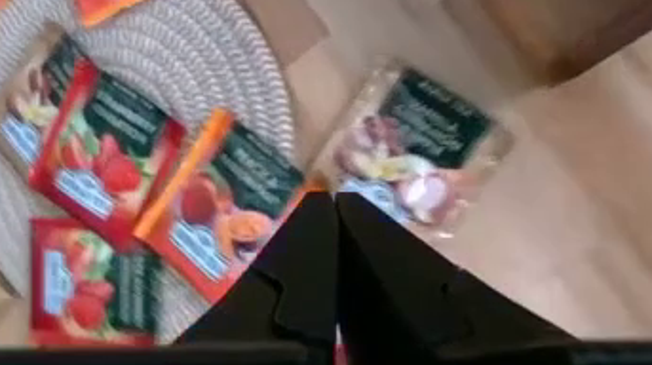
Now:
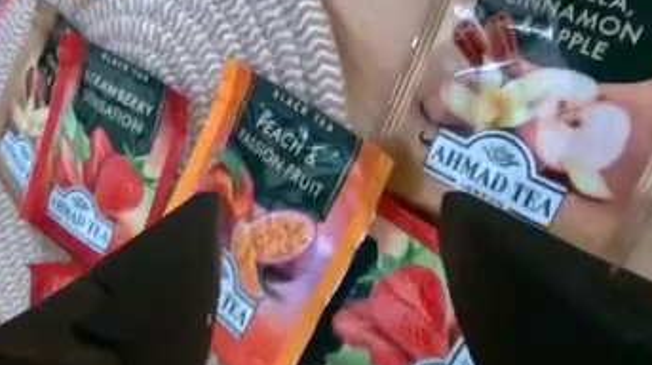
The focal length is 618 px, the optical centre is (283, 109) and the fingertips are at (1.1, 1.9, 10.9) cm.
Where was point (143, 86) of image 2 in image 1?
[148, 112]
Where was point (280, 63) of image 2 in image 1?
[252, 116]
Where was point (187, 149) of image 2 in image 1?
[178, 158]
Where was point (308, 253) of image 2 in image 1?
[264, 237]
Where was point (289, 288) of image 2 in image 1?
[249, 255]
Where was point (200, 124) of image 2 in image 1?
[189, 143]
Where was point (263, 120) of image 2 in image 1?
[240, 152]
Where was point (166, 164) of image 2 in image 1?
[162, 166]
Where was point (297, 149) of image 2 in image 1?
[263, 175]
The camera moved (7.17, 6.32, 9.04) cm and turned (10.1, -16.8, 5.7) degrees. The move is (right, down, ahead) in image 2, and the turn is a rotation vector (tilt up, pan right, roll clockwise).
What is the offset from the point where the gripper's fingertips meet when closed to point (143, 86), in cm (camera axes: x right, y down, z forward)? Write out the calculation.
In image 1: (148, 112)
Lens distortion: small
Without the rotation = (148, 112) rotated by (-10.1, 16.8, -5.7) degrees = (337, 226)
Shift in x = 337 − 143 = 194 px
Pixels from centre = 337 − 283 = 54 px
Depth = (focal length × move right − pixels from centre × move ahead) ÷ shift = (618 × 7.17 − 54 × 9.04) ÷ 194 = (4431.06 − 488.16) ÷ 194 = 3942.9 ÷ 194 = 20.3 cm
Right of the camera = (x − centre x) × depth ÷ focal length = (143 − 283) × 20.3 ÷ 618 = -4.6 cm
Down from the camera = (y − centre y) × depth ÷ focal length = (86 − 109) × 20.3 ÷ 618 = -0.8 cm
Offset = (right, down, depth) − fingertips = (-4.6, -0.8, 20.3) − (1.1, 1.9, 10.9) = (-5.7, -2.7, 9.4) cm
Between the fingers? no
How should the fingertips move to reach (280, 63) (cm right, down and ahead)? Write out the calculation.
In image 1: (252, 116)
Lens distortion: small
Without the rotation = (252, 116) rotated by (-10.1, 16.8, -5.7) degrees = (444, 223)
Shift in x = 444 − 280 = 164 px
Pixels from centre = 444 − 283 = 161 px
Depth = (focal length × move right − pixels from centre × move ahead) ÷ shift = (618 × 7.17 − 161 × 9.04) ÷ 164 = (4431.06 − 1455.44) ÷ 164 = 2975.62 ÷ 164 = 18.1 cm
Right of the camera = (x − centre x) × depth ÷ focal length = (280 − 283) × 18.1 ÷ 618 = -0.1 cm
Down from the camera = (y − centre y) × depth ÷ focal length = (63 − 109) × 18.1 ÷ 618 = -1.3 cm
Offset = (right, down, depth) − fingertips = (-0.1, -1.3, 18.1) − (1.1, 1.9, 10.9) = (-1.2, -3.2, 7.2) cm
Between the fingers? no
